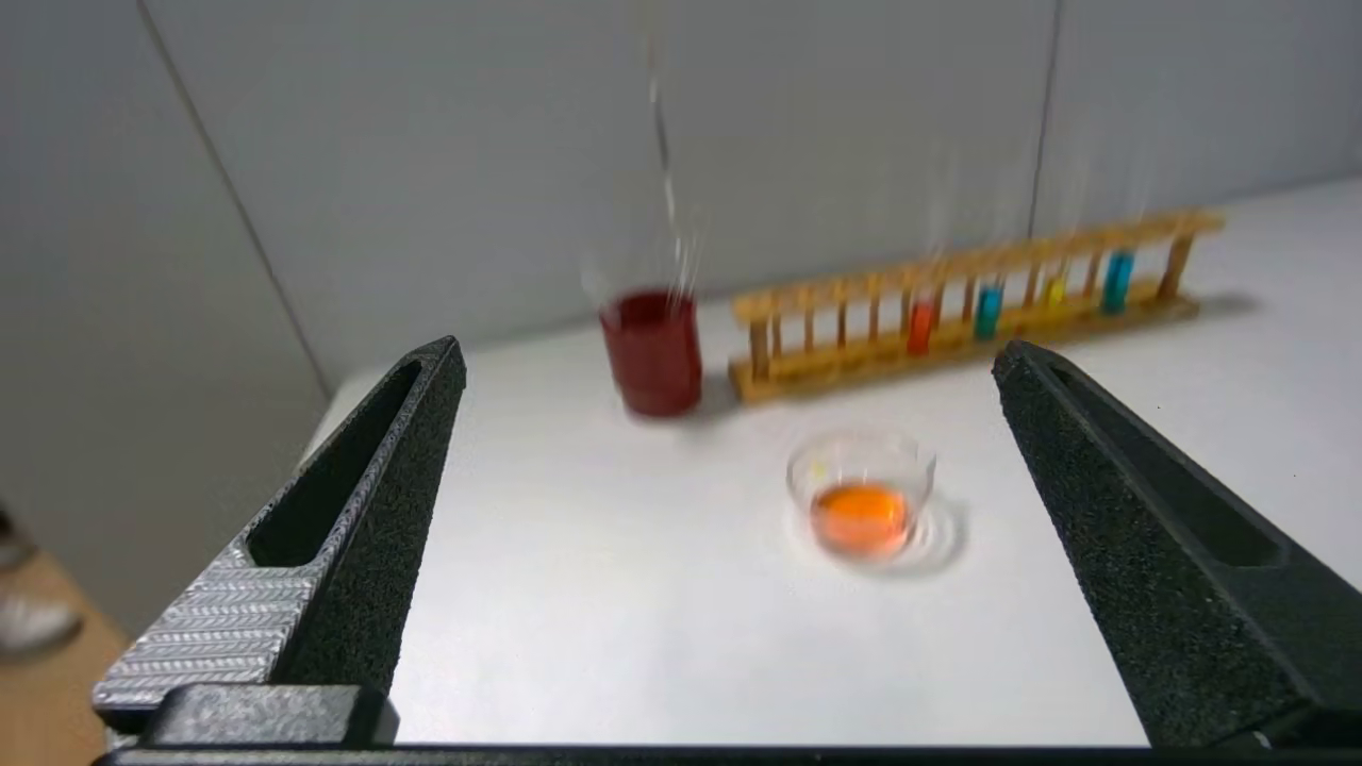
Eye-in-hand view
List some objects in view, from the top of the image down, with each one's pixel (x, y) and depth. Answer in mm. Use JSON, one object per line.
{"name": "test tube", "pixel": [1117, 281], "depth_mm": 576}
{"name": "test tube", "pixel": [991, 295], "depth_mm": 567}
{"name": "test tube", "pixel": [923, 315], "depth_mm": 571}
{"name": "wooden test tube rack", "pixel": [816, 335], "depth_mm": 635}
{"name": "dark red cup", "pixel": [650, 336], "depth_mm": 531}

